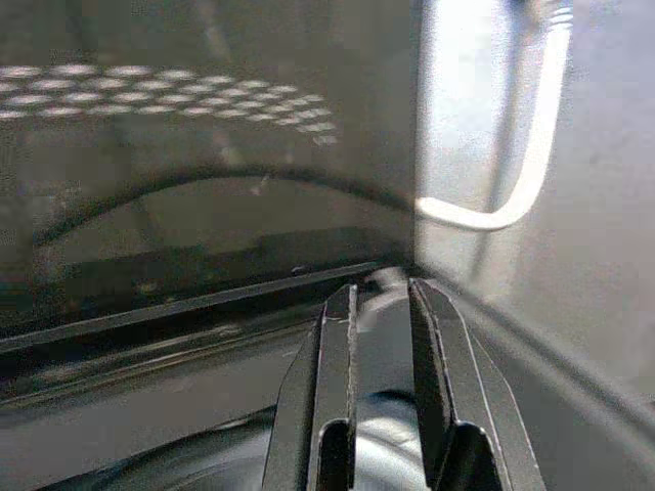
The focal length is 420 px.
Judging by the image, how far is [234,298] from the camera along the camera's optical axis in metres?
0.32

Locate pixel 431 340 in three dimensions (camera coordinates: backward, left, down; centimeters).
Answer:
(-8.3, -2.0, 1.9)

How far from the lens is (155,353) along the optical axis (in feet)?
0.97

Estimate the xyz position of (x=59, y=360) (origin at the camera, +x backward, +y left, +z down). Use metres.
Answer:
(-0.275, 0.179, 0.077)

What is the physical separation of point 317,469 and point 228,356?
0.26m

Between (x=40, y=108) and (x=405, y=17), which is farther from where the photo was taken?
(x=405, y=17)

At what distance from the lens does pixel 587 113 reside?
0.60 meters

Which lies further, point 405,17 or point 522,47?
point 522,47

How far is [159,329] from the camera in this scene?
0.30m

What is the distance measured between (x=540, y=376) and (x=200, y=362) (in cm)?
22.9

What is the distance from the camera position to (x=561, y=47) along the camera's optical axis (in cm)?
55.5

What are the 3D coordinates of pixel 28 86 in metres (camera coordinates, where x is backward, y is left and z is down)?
(-0.239, 0.174, -0.091)

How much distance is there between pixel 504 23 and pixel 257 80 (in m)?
0.41

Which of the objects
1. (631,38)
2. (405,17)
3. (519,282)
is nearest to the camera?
(405,17)

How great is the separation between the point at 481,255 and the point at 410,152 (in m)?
0.40

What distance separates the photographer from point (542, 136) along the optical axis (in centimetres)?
62.4

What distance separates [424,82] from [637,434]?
264mm

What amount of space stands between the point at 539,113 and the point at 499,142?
0.247ft

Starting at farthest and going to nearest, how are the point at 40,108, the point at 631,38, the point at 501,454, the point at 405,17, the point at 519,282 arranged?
the point at 519,282 → the point at 631,38 → the point at 405,17 → the point at 40,108 → the point at 501,454

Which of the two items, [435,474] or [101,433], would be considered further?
[101,433]

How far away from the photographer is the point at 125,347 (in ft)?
0.95

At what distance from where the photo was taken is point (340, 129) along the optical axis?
1.048 ft

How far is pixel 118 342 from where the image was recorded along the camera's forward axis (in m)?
0.29
